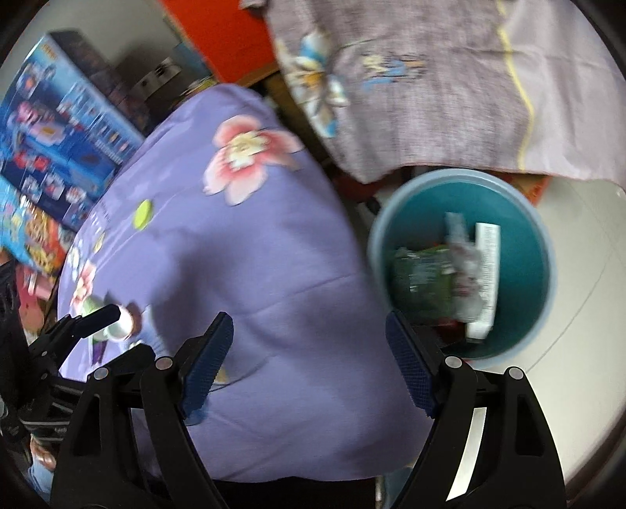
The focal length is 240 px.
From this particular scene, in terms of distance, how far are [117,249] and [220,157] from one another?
297 millimetres

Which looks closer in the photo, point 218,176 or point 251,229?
point 251,229

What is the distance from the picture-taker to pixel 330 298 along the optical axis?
0.181 meters

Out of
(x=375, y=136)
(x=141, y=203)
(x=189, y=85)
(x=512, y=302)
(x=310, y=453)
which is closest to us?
(x=310, y=453)

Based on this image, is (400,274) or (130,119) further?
(130,119)

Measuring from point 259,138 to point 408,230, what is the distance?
0.232 metres

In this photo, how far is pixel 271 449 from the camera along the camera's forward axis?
0.465 ft

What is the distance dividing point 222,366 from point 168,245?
18.9cm

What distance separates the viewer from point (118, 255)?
0.357 metres

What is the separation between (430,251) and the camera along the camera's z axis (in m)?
0.285

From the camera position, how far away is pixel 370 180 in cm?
50.7

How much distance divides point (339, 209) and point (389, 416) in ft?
0.667

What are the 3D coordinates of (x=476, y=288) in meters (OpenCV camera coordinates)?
(0.183, 0.040, 0.216)

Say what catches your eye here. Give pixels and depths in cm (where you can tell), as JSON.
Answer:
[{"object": "teal bin", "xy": [524, 259]}, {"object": "dark green packet", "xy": [423, 274], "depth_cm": 26.1}, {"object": "crumpled silvery wrapper", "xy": [461, 259], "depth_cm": 24.4}, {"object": "grey-lilac embroidered fabric", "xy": [429, 97], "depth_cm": 26.4}, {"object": "pale floor", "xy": [579, 274]}]

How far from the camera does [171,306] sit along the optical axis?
23.9 cm

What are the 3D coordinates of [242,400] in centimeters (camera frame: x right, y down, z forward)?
(-5.6, 12.5, 16.9)

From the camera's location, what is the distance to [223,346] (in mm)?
98

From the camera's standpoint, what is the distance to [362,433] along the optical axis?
13.1 cm
